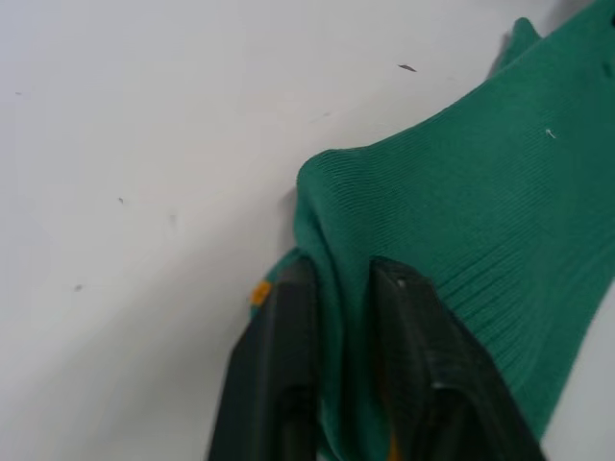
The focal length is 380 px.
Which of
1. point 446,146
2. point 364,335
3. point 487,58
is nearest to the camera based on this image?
point 364,335

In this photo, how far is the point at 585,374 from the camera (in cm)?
11.6

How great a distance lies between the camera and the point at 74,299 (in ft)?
0.36

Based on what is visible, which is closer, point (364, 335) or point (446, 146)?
point (364, 335)

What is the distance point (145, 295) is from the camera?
0.365ft

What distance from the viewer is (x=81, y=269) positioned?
11.3 cm

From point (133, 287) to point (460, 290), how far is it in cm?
9.5

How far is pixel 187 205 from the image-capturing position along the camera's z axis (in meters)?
0.13

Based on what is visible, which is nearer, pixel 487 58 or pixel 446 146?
pixel 446 146

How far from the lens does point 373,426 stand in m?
0.08

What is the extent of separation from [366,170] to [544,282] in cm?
6.5

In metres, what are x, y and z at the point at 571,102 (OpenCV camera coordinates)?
(0.104, -0.050, 0.149)

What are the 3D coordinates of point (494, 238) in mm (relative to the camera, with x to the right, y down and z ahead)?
(57, 3, 115)

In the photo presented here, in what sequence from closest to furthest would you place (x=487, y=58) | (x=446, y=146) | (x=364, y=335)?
(x=364, y=335) < (x=446, y=146) < (x=487, y=58)

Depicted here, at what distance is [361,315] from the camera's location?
87mm

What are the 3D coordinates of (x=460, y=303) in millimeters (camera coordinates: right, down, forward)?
(42, 21, 105)

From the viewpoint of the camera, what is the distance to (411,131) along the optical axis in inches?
4.90

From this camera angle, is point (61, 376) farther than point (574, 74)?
No

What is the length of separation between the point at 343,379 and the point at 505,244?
0.07m

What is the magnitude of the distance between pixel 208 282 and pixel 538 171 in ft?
0.38

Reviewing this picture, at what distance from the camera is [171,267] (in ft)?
0.38

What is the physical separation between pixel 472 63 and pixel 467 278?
0.399ft

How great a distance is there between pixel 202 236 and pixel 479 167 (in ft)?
0.30
